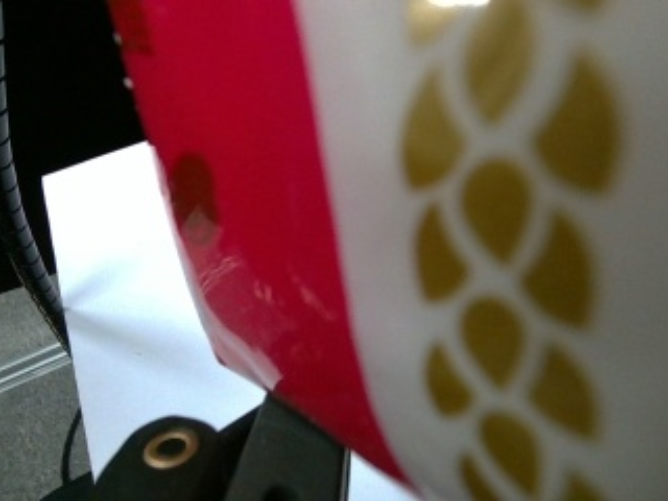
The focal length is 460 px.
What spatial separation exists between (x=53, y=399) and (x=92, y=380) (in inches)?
39.81

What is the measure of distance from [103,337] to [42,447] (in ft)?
3.078

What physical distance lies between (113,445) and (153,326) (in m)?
0.062

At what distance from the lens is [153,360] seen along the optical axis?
8.31 inches

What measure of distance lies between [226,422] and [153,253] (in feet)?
0.430

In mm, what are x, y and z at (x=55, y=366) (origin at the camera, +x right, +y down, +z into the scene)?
(-686, 285, 1086)

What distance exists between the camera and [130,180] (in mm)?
346

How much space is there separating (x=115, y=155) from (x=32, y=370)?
966 millimetres

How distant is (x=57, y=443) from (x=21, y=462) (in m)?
0.071

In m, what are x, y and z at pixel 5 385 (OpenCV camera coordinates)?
(-0.791, 0.324, 1.056)

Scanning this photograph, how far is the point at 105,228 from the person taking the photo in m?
0.300

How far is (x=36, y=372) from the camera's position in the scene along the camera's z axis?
107.6cm

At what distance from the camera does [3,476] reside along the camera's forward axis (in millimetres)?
887

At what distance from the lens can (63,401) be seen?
1007 millimetres

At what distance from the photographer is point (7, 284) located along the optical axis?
1.066 metres

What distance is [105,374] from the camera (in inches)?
8.17

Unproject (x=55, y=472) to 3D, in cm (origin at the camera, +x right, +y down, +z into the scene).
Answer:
(-56.0, 44.7, 88.6)

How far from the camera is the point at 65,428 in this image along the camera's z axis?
3.138 feet
